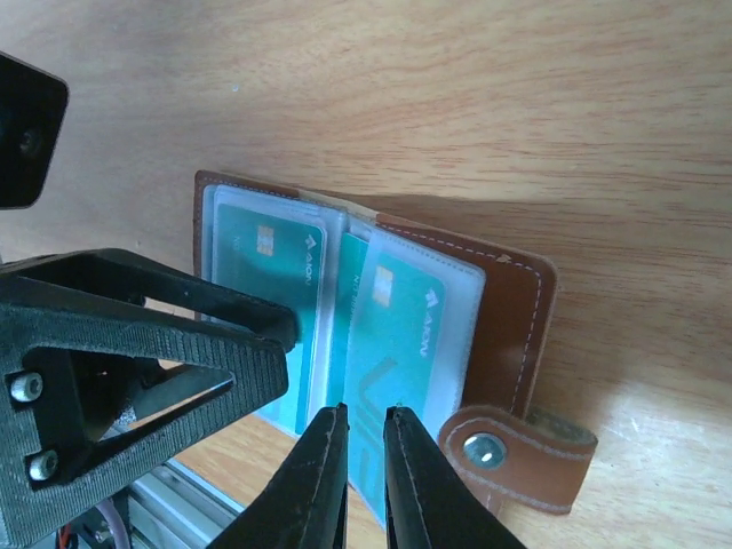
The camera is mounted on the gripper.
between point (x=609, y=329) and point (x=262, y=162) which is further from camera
point (x=262, y=162)
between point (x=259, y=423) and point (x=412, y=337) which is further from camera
point (x=259, y=423)
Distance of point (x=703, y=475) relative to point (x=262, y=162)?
roughly 6.7 in
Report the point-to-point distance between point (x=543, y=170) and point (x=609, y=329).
roughly 1.8 in
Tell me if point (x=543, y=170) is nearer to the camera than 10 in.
yes
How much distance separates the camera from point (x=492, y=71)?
roughly 4.8 in
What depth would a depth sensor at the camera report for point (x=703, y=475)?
roughly 4.3 in
